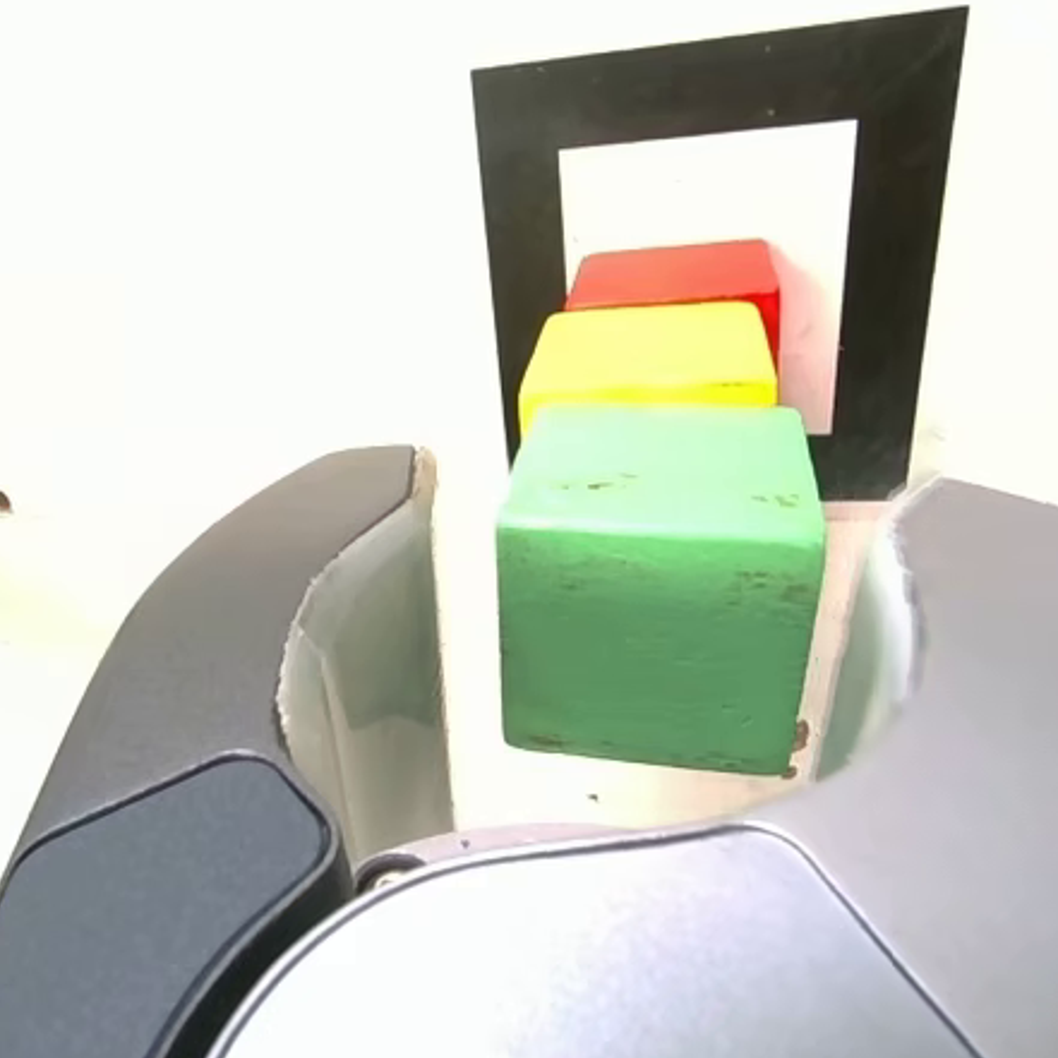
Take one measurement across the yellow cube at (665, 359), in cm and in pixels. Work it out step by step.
Actual size ≈ 3.9 cm
Edge pixels: (527, 374), (768, 348)
Apparent size = √((768 − 527)² + (374 − 348)²) = 242 px
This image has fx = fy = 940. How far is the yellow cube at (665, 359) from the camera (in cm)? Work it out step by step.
Distance = focal length × actual size ÷ apparent size = 940 × 3.9 ÷ 242 = 15.1 cm
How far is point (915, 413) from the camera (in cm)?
22.0
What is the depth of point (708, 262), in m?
0.20
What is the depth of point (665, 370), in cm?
14.9
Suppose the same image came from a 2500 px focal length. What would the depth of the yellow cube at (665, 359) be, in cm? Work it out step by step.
Distance = focal length × actual size ÷ apparent size = 2500 × 3.9 ÷ 242 = 40.3 cm
